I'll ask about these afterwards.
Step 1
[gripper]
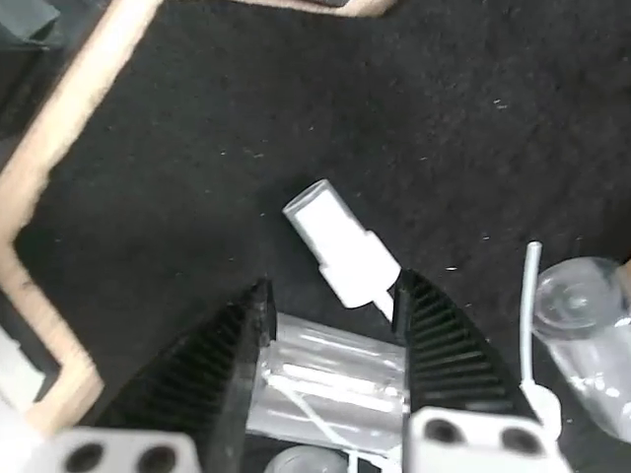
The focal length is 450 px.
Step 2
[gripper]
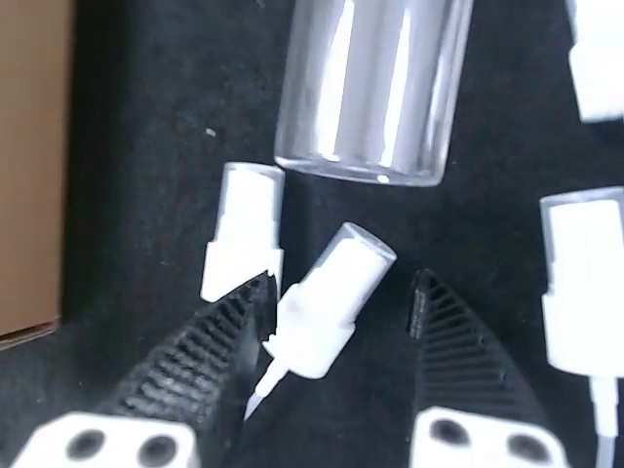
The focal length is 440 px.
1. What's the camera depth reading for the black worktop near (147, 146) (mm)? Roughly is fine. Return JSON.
{"answer_mm": 160}
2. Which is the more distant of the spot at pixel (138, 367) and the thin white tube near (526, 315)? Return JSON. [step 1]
{"answer": "thin white tube near (526, 315)"}
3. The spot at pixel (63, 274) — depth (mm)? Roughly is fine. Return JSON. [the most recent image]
{"answer_mm": 180}
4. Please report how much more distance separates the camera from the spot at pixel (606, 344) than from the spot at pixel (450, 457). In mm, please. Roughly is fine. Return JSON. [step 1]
{"answer_mm": 122}
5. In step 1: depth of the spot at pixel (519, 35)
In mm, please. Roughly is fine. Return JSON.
{"answer_mm": 156}
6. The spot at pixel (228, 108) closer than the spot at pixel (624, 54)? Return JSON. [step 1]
{"answer": true}
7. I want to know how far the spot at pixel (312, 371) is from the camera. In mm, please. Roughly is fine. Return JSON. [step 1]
{"answer_mm": 175}
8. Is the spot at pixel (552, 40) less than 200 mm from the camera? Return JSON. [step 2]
{"answer": true}
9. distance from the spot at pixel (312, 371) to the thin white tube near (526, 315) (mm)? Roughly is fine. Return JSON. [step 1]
{"answer_mm": 105}
